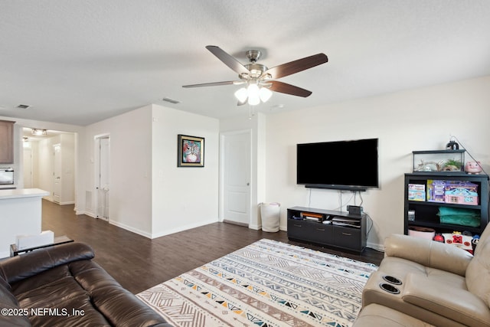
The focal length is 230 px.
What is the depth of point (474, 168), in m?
2.809
